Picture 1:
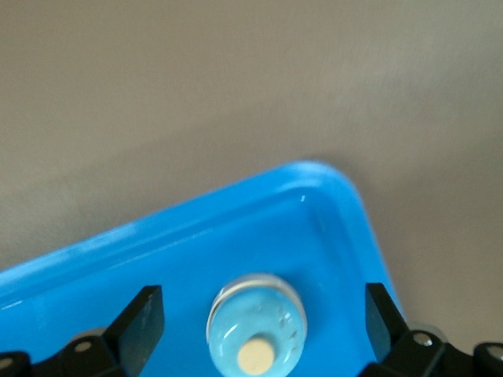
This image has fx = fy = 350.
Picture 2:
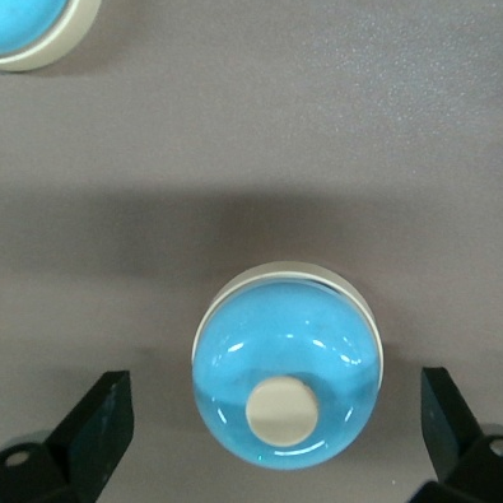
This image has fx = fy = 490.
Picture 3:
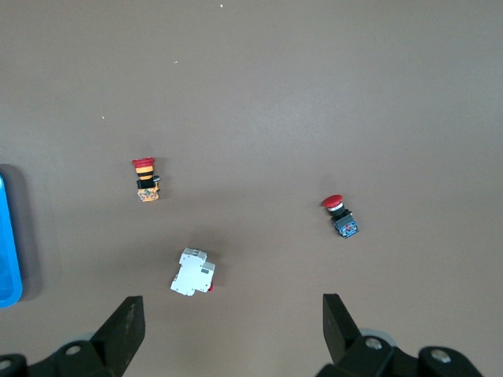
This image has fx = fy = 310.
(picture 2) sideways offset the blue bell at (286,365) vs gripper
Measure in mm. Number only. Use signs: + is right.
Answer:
+5
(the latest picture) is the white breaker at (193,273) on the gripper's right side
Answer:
No.
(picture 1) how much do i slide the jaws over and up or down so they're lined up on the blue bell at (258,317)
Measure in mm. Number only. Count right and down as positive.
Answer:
-5, +31
